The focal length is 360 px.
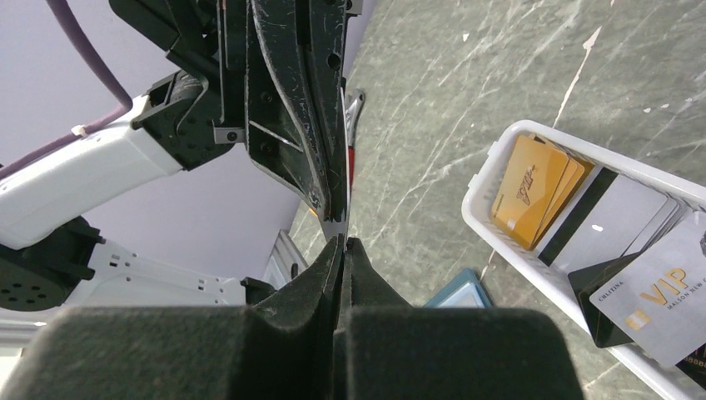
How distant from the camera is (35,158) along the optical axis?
0.315m

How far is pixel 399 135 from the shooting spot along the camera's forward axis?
545 millimetres

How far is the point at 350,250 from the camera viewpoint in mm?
123

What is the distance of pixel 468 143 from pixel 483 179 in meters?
0.093

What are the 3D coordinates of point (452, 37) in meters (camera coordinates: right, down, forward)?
(0.128, -0.222, 0.495)

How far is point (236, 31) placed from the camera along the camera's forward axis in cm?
18.6

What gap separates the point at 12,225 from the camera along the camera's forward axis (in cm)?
31.2

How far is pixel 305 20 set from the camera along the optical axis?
0.178 meters

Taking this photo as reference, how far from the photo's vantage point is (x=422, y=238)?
1.462 feet

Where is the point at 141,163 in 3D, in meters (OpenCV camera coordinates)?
(-0.182, -0.029, 0.299)

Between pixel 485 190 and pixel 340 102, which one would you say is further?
pixel 485 190

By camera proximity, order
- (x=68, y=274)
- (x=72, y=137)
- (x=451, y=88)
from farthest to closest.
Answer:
(x=451, y=88), (x=68, y=274), (x=72, y=137)

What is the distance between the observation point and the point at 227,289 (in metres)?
0.500

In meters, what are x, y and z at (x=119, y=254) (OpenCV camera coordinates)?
(-0.281, 0.066, 0.419)

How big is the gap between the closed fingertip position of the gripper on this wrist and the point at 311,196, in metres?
0.037

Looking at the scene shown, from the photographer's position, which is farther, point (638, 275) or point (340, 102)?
point (638, 275)

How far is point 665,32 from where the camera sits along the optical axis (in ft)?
0.906

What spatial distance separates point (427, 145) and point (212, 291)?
0.348 meters

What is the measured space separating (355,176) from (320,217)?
0.460 m

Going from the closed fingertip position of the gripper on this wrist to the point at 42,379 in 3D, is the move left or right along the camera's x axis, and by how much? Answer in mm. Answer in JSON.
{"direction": "left", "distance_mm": 20}

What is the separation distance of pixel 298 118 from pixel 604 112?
269 millimetres

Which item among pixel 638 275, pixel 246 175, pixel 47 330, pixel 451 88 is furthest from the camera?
pixel 246 175

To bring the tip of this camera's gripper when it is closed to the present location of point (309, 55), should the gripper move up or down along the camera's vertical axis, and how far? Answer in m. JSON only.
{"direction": "up", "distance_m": 0.090}

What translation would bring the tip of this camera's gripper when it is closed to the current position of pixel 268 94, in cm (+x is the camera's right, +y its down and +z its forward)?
(-4.4, -7.6, 4.9)

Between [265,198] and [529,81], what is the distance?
594 mm

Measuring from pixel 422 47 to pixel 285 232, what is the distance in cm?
49.7

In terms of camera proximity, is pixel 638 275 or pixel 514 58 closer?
pixel 638 275
